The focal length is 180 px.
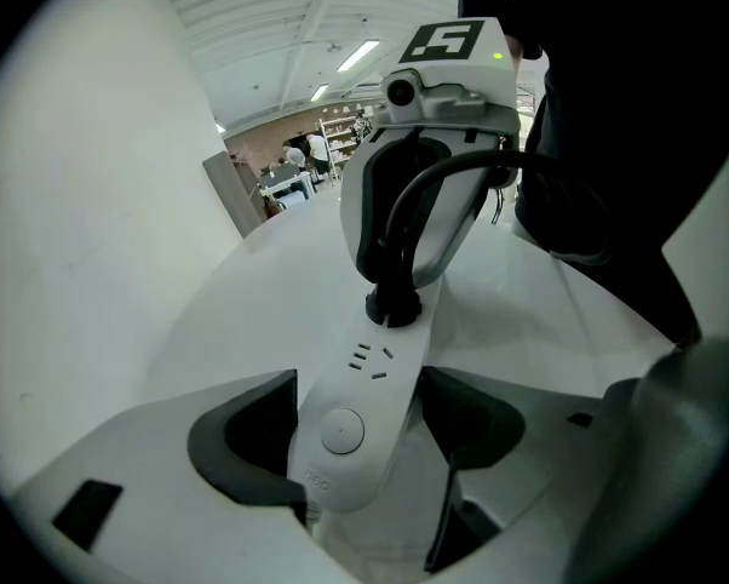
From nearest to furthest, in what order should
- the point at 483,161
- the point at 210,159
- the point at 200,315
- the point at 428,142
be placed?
the point at 483,161 < the point at 428,142 < the point at 200,315 < the point at 210,159

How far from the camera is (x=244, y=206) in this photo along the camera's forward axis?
31.52 inches

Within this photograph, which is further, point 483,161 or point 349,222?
point 349,222

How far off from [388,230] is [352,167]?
0.062m

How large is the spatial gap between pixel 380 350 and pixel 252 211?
42.22 inches

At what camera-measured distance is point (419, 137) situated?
3.59 inches

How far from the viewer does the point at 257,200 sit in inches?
38.30

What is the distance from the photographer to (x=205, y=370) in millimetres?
170

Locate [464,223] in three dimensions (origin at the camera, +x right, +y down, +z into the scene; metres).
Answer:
(0.046, -0.031, 0.075)

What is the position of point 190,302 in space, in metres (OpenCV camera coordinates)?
(-0.353, 0.026, 0.287)

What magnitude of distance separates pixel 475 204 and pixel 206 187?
1005mm

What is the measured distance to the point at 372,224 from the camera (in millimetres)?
90

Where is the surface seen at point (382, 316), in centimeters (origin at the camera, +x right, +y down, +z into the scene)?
(1.1, 1.5, 10.9)

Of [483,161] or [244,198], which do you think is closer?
[483,161]

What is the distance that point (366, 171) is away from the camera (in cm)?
10.1

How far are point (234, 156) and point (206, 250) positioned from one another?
2.363ft

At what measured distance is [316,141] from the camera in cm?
379.5

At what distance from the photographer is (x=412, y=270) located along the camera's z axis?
0.080 meters

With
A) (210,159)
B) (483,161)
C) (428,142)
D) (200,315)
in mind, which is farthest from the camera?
(210,159)

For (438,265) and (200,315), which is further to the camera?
(200,315)

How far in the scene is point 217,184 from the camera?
66.5 cm

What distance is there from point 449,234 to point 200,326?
0.341 metres

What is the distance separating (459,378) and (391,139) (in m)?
0.141
